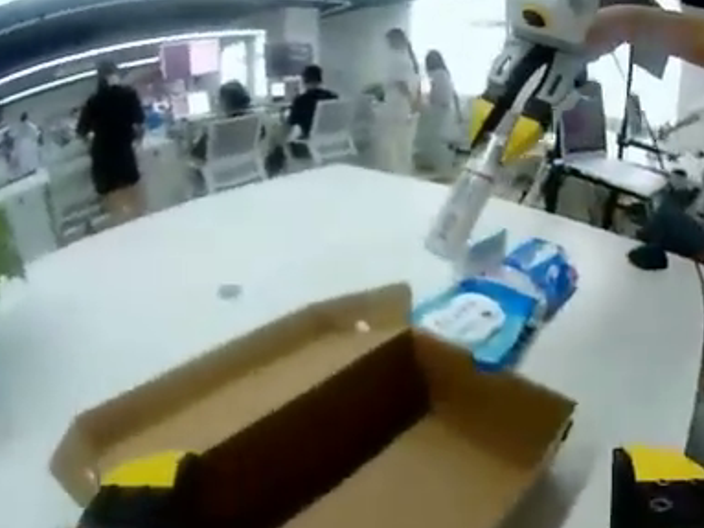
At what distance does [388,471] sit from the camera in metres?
0.28

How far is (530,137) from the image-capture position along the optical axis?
29.4cm

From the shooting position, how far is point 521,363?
1.285 feet

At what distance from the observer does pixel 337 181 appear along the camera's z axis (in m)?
1.13

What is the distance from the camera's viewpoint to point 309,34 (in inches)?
225.63

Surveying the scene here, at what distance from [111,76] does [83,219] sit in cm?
107.7

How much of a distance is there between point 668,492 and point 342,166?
4.373ft

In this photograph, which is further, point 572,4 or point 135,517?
point 572,4

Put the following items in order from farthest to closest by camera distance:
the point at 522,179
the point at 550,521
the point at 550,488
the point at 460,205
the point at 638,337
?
the point at 522,179 → the point at 638,337 → the point at 460,205 → the point at 550,488 → the point at 550,521

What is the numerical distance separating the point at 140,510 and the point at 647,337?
55.2 centimetres

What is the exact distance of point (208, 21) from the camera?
468.3 centimetres

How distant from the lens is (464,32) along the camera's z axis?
4.50m

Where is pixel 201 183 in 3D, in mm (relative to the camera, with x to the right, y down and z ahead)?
(-1101, -585, 2631)

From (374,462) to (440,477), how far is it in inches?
2.22

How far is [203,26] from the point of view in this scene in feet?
15.31

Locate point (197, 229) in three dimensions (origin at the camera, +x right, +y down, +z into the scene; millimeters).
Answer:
(-352, -81, 832)

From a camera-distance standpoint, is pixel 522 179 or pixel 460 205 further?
pixel 522 179

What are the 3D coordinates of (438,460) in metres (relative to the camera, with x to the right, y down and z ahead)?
(0.069, 0.165, 0.290)

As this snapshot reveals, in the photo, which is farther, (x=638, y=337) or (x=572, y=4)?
(x=638, y=337)

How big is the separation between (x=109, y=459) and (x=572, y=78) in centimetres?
52.6

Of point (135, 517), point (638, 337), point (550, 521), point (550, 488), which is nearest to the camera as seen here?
point (135, 517)

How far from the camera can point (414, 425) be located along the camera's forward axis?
327 millimetres

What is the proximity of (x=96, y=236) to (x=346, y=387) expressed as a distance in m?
0.91
